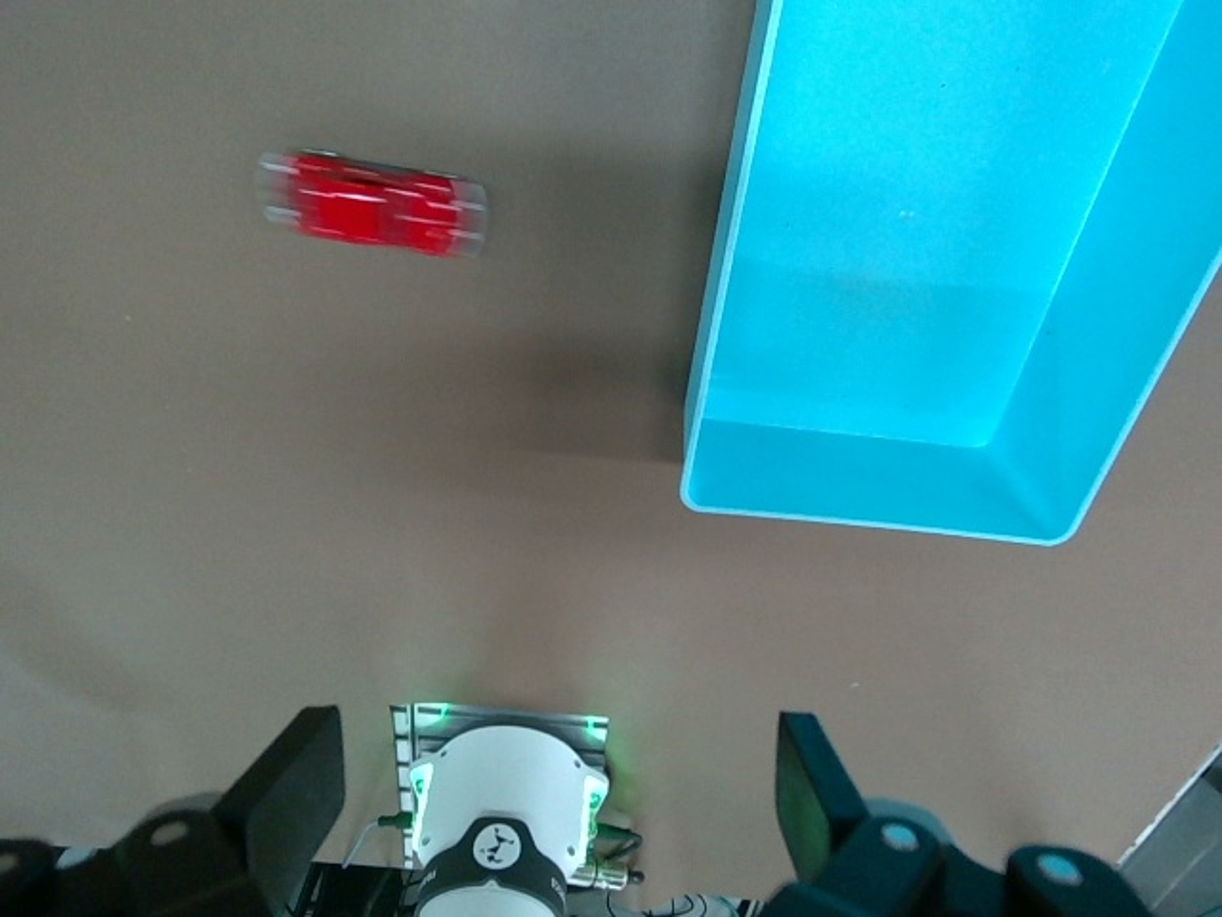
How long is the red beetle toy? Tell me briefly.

It comes to about 133 millimeters.

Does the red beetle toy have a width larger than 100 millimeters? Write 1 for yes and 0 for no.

0

